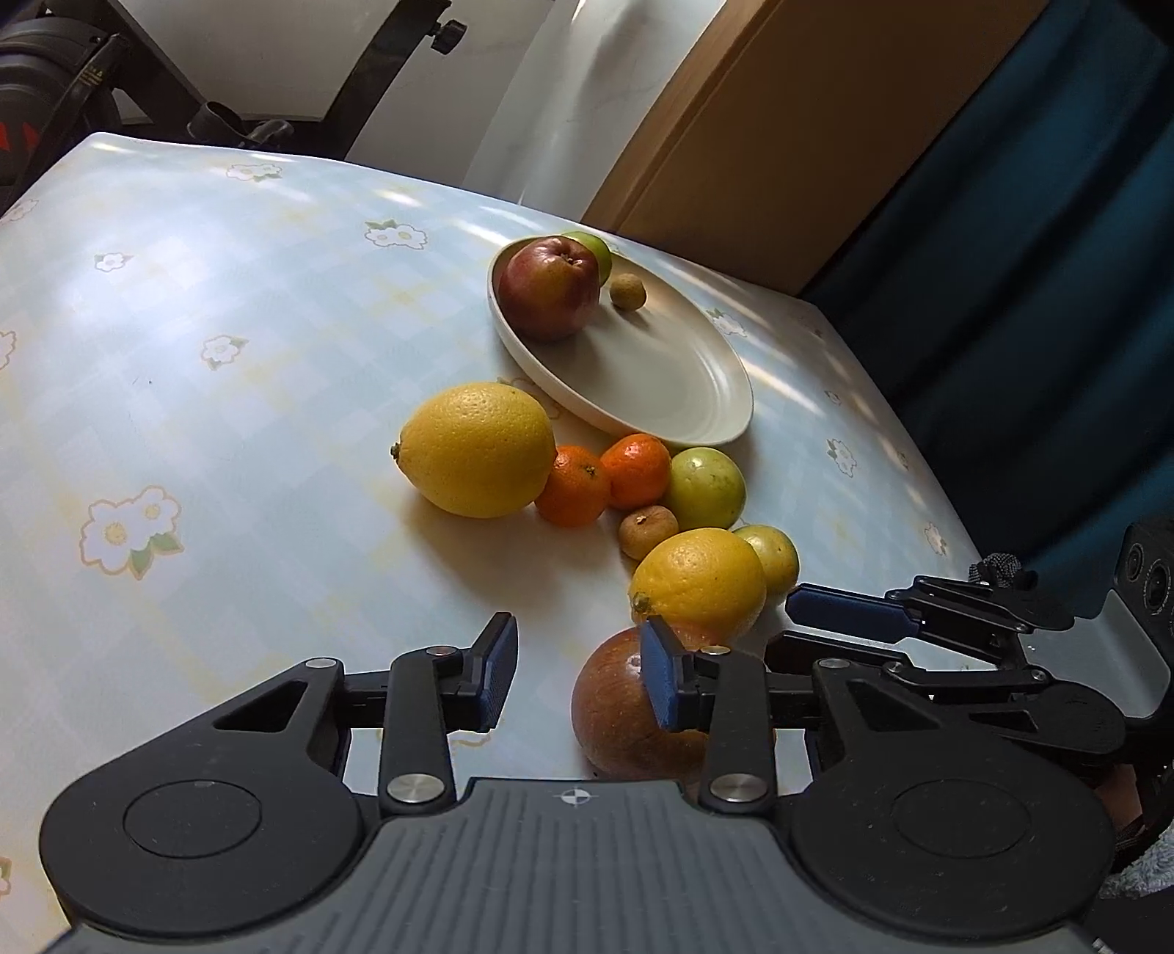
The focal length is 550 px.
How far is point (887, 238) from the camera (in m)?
0.595
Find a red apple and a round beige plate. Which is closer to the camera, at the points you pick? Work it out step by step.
Red apple: pixel (548, 289), depth ≈ 28.7 cm
Round beige plate: pixel (654, 369), depth ≈ 36.7 cm
Depths: 28.7 < 36.7
Answer: red apple
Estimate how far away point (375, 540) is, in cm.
20.9
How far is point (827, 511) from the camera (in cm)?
38.7
